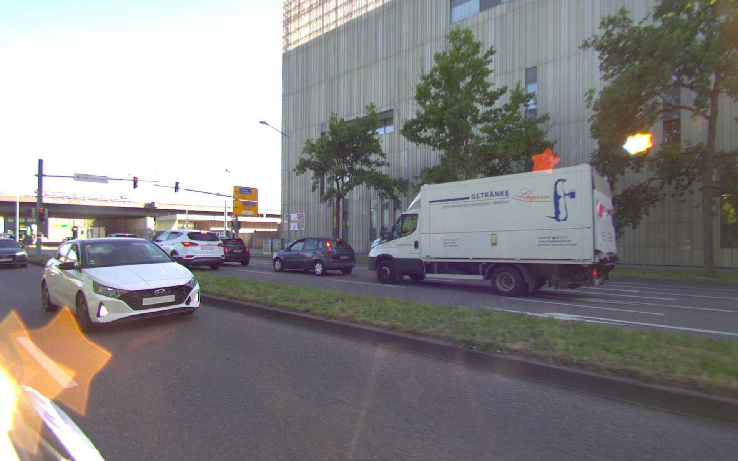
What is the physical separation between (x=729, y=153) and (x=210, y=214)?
72051mm

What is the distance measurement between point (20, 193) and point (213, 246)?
5786cm

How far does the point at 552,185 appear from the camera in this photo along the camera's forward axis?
28.4ft

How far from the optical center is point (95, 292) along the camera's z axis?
21.2 feet

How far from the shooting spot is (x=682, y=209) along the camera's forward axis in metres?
20.2

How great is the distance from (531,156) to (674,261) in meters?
10.3

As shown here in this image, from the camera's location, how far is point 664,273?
677 inches

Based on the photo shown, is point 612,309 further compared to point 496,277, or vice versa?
point 496,277

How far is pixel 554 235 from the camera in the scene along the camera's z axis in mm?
8578

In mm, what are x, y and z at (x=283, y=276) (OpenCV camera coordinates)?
(-2995, 1754, 14496)

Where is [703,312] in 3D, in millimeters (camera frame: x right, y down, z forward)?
(6635, 1574, 7484)

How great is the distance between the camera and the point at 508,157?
20.7 m

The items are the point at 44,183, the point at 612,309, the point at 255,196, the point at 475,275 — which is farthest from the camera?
the point at 255,196

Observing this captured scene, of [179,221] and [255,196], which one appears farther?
[179,221]

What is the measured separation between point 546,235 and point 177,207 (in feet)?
235

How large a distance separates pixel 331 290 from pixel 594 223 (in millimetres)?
6330

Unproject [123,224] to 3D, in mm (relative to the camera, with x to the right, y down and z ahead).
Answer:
(-45185, -948, 72329)

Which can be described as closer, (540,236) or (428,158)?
(540,236)

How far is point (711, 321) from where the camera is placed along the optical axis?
21.0ft

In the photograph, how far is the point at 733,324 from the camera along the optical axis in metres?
6.14

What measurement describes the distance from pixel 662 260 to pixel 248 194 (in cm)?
3112

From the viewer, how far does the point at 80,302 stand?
643cm

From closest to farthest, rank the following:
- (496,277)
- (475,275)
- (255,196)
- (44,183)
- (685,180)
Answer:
(496,277) → (475,275) → (685,180) → (44,183) → (255,196)
